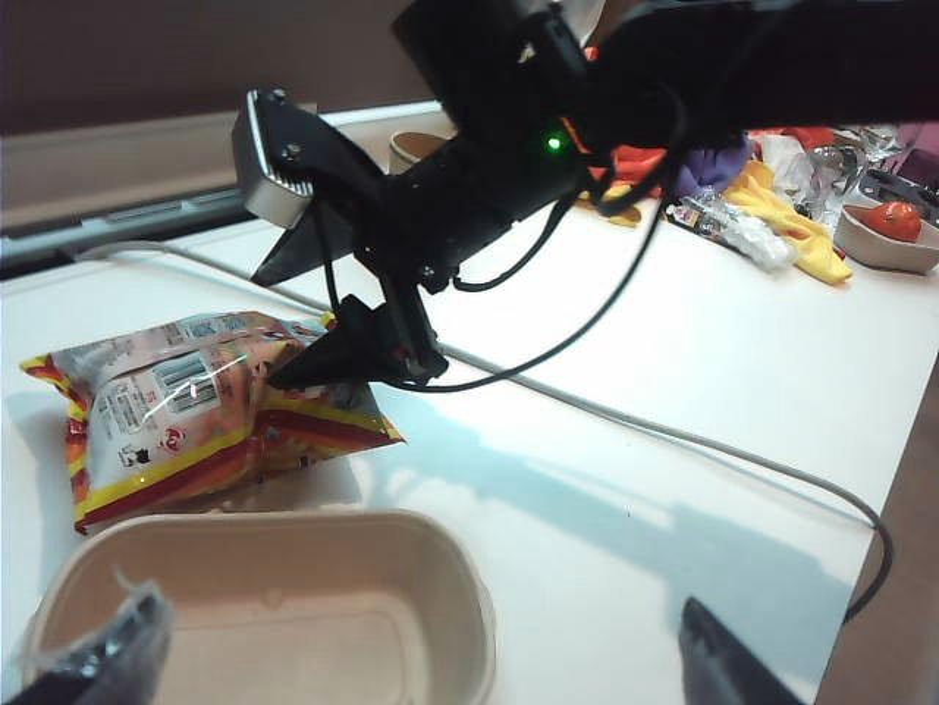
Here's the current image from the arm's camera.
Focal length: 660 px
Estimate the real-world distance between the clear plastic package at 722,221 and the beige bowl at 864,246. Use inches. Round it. 9 inches
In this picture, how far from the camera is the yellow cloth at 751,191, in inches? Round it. 37 inches
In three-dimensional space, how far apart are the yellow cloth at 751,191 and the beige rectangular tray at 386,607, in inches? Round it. 32 inches
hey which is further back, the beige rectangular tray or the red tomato the red tomato
